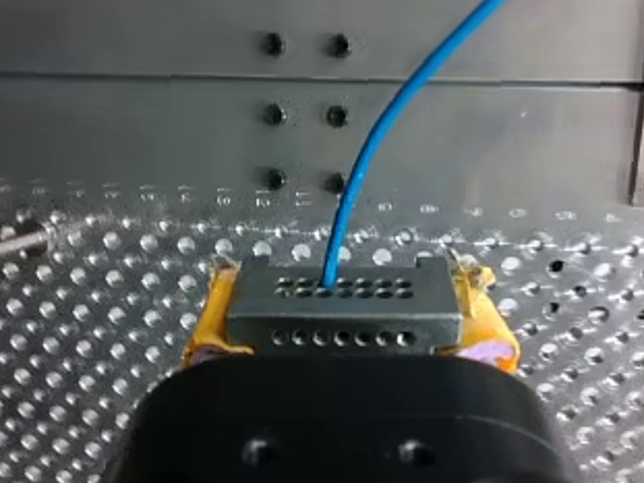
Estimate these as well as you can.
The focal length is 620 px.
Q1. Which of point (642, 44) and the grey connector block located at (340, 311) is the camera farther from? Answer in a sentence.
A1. Of point (642, 44) and the grey connector block located at (340, 311), the more remote from the camera is point (642, 44).

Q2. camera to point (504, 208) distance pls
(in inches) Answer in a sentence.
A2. In this image, the depth of point (504, 208) is roughly 11.1 in.

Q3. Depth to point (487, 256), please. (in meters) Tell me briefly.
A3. Measured from the camera, point (487, 256) is 0.289 m away.

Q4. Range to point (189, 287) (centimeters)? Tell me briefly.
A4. The camera sees point (189, 287) at a depth of 32.4 cm.

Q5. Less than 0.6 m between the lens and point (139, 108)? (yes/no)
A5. yes

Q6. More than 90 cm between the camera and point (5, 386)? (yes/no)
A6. no

